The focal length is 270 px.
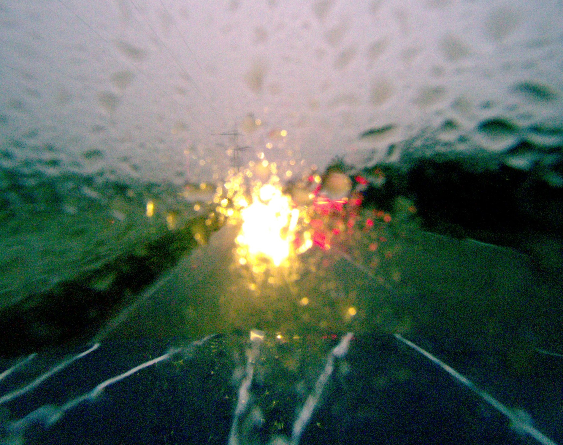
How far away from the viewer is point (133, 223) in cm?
4201

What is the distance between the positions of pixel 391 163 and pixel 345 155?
2403 cm

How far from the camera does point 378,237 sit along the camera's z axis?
9.99 metres

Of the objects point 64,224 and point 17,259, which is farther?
point 64,224

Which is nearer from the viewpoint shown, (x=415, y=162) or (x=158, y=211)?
(x=415, y=162)

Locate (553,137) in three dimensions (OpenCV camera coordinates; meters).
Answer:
(11.71, -3.72, 12.47)

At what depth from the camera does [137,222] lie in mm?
43664

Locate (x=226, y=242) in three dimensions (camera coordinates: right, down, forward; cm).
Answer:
(-198, 68, 942)

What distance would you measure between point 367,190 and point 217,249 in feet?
75.8

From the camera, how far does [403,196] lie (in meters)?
20.6

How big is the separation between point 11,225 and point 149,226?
22.7m

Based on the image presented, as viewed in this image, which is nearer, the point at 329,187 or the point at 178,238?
the point at 178,238

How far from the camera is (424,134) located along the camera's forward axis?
27302 millimetres

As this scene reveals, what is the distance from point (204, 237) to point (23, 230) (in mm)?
39916

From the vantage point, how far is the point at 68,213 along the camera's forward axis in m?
62.5

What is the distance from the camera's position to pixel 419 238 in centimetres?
999

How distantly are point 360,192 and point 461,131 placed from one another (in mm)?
11834

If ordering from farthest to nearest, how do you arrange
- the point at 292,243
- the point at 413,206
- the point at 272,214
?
the point at 272,214, the point at 413,206, the point at 292,243

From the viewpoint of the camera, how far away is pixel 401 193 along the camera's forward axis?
22278mm

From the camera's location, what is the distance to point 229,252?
26.4 ft

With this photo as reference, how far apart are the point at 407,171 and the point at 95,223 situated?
1821 inches

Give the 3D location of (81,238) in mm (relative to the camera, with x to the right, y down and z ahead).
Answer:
(-22451, 1775, 28758)

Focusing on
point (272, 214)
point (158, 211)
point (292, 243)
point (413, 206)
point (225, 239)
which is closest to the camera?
point (292, 243)
